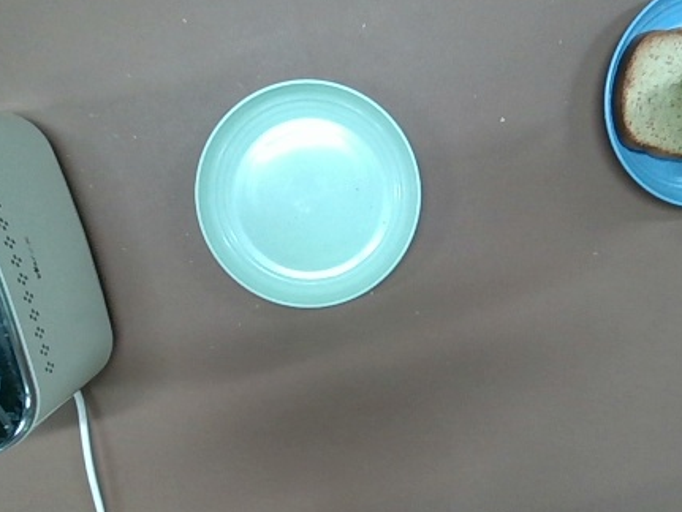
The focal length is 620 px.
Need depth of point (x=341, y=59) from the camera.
Approximately 55.2 cm.
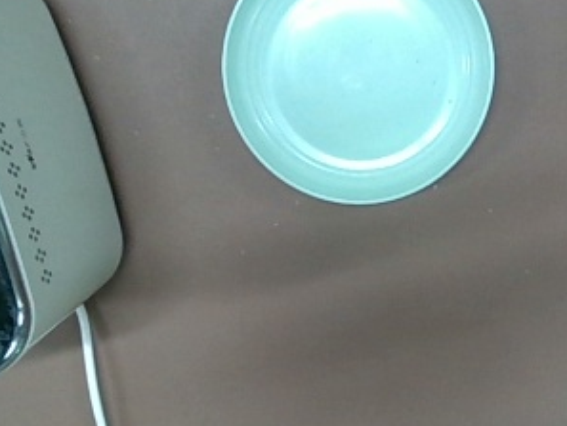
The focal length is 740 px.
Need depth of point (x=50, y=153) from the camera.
Approximately 50.1 cm.
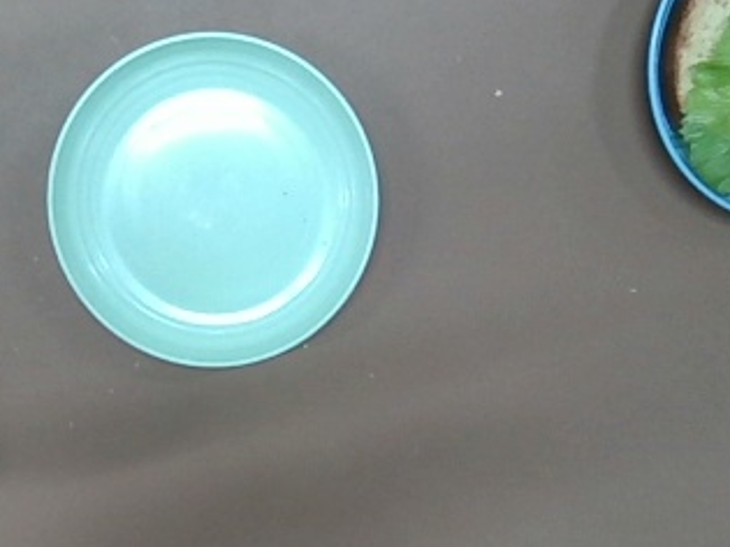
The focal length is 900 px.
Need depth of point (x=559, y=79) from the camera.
Approximately 58.5 cm.
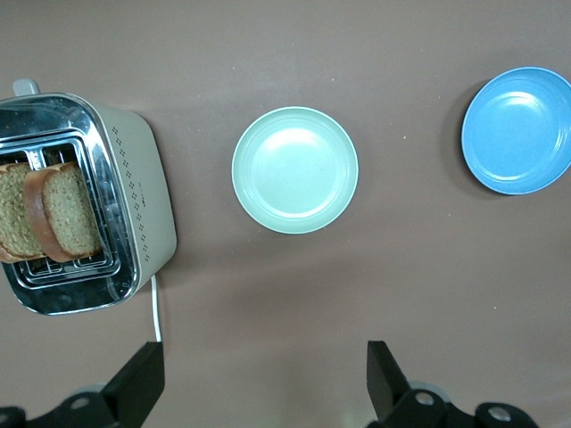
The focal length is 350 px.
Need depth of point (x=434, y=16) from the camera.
Approximately 53.0 cm.
